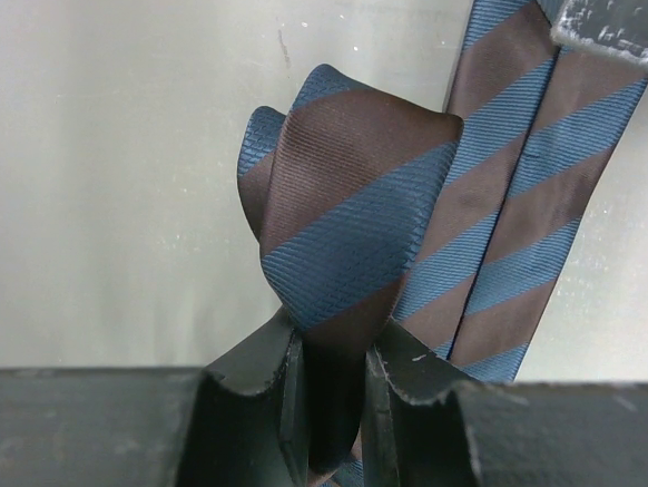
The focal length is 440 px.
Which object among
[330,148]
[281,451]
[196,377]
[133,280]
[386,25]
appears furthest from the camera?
[133,280]

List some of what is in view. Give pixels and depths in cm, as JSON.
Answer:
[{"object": "brown-and-blue striped fabric necktie", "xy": [349, 216], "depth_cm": 8.3}, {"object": "grey bench", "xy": [116, 159], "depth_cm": 18.8}]

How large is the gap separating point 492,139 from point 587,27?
7.9 centimetres

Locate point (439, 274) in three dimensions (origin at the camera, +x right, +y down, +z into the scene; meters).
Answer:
(0.051, 0.014, 0.191)

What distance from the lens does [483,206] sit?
0.602ft

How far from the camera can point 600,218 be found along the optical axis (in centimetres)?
18.3

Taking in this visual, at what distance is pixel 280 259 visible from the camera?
0.088 metres

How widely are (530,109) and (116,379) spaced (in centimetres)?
18.2

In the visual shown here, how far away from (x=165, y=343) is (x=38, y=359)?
0.066m

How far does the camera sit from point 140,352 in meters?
0.212

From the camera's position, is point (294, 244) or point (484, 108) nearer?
point (294, 244)

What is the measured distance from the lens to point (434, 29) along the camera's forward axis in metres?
0.168

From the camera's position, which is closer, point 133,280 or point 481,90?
point 481,90

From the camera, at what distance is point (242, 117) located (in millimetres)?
181

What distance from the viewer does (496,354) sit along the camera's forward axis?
0.653ft

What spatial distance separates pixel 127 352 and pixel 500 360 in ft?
0.583

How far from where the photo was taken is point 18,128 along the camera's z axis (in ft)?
0.614

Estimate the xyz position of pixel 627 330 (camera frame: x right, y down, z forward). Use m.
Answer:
(0.139, 0.040, 0.195)
